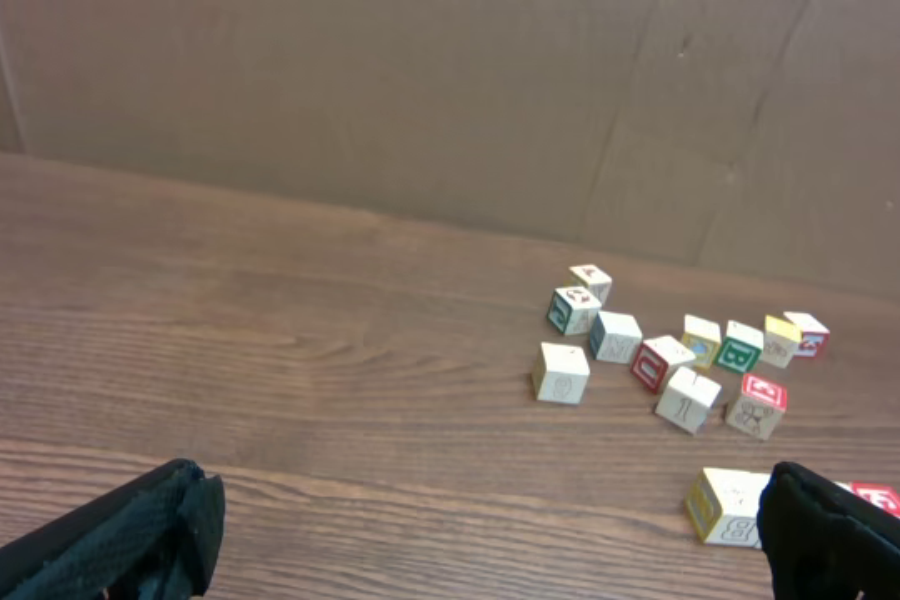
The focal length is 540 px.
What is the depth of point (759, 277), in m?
0.645
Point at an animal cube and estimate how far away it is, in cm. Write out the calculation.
Location: (560, 369)
Edge pixels: (557, 402), (564, 346)
Apparent size = sqrt((564 - 557)^2 + (402 - 346)^2) = 56 px
Actual size: about 3.9 cm
Depth = focal length * actual size / apparent size = 540 * 3.9 / 56 = 37.6 cm
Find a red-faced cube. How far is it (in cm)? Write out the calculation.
Location: (664, 355)
Edge pixels: (640, 380), (678, 342)
Apparent size = sqrt((678 - 640)^2 + (380 - 342)^2) = 54 px
Actual size: about 4.0 cm
Depth = focal length * actual size / apparent size = 540 * 4.0 / 54 = 40.0 cm
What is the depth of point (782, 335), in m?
0.462
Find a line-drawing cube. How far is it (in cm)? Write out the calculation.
Location: (615, 335)
Edge pixels: (590, 333), (639, 342)
Apparent size = sqrt((639 - 590)^2 + (342 - 333)^2) = 50 px
Actual size: about 3.8 cm
Depth = focal length * actual size / apparent size = 540 * 3.8 / 50 = 41.0 cm
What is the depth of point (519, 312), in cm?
47.4
